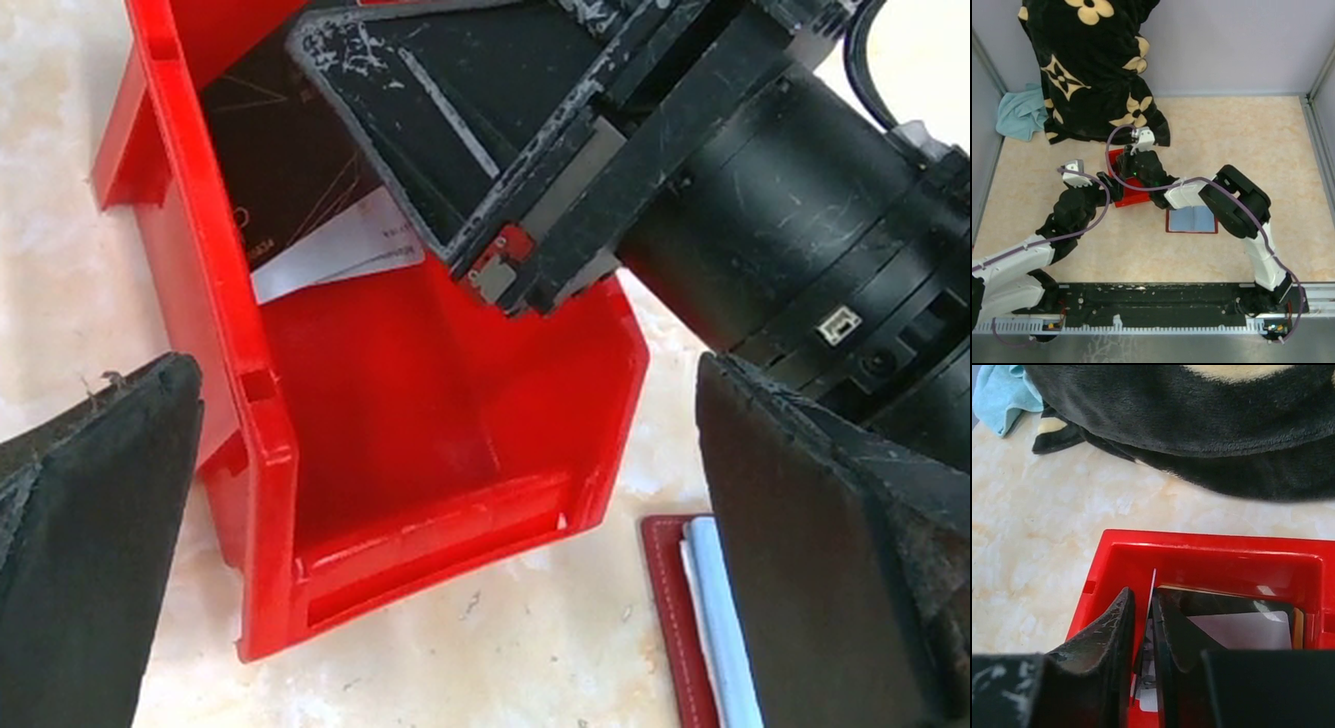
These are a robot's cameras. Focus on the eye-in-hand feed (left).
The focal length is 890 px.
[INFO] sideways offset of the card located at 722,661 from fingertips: right: 96 millimetres
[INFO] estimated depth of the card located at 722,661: 306 millimetres
